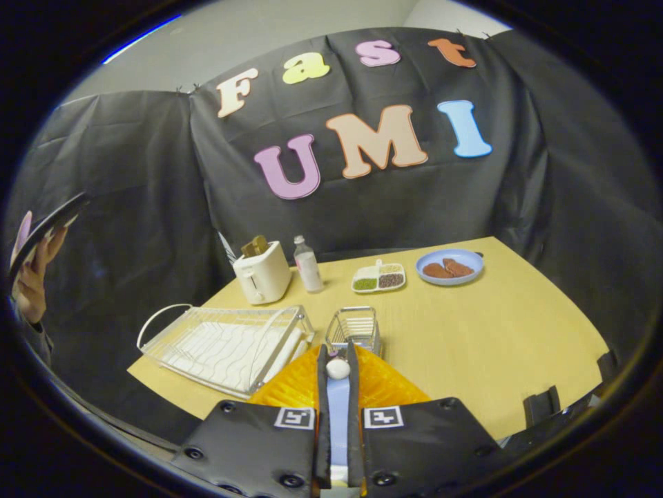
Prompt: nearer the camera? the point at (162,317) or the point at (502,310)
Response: the point at (502,310)

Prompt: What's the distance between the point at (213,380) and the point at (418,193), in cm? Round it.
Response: 92 centimetres

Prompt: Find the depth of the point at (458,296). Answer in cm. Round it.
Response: 47 centimetres

